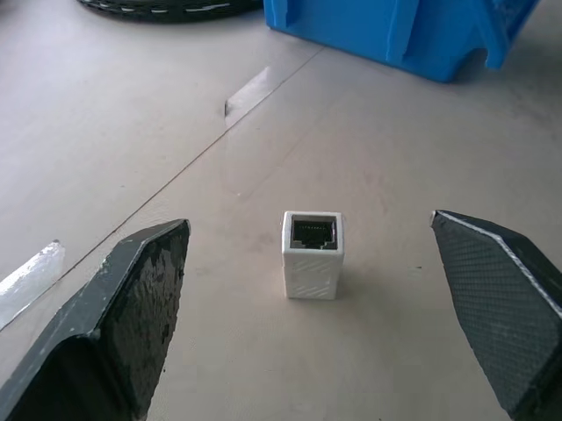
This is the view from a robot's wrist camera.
distance the spot at (x=358, y=107) to the tiny white boxy plastic coupler seen at (x=310, y=255) (cm): 14
far object the tiny white boxy plastic coupler seen at (x=310, y=255) vs the spot at (x=358, y=107): spot at (x=358, y=107)
range to the spot at (x=495, y=347) (cm): 7
the spot at (x=392, y=200)-the spot at (x=395, y=124) closer to camera: spot at (x=392, y=200)
the spot at (x=62, y=162) depth from viewpoint (cm): 21
depth to the spot at (x=257, y=54) (cm): 27
camera depth of the spot at (x=306, y=79) (cm): 24
